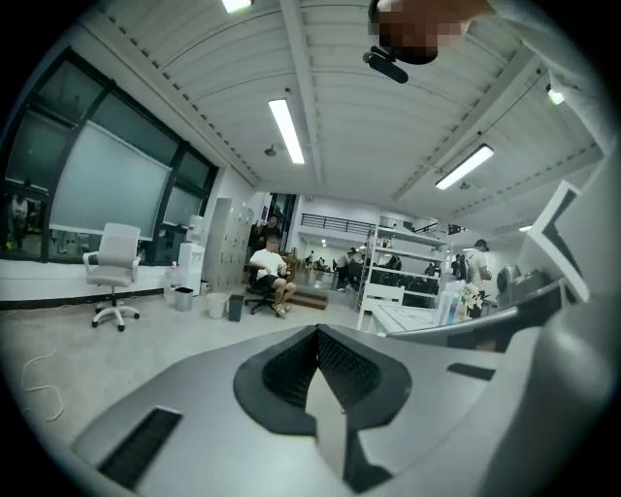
1. Find which of the dark bin near x=235, y=307 and the surface at x=434, y=271 lies farther from the camera. Tell me briefly.
Farther: the surface at x=434, y=271
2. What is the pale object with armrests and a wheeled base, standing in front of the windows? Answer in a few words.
An office swivel chair
3. Is the surface at x=210, y=275 more in the foreground than the surface at x=312, y=183? Reply YES or NO.
YES
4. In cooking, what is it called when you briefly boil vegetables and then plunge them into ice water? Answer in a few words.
Blanching
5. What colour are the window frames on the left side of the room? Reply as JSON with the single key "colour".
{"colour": "black"}
6. does the surface at x=200, y=175 sit closer to the lens than the white bucket near x=215, y=305 does
Reply YES or NO.
NO
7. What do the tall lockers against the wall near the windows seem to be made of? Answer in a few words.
Painted metal
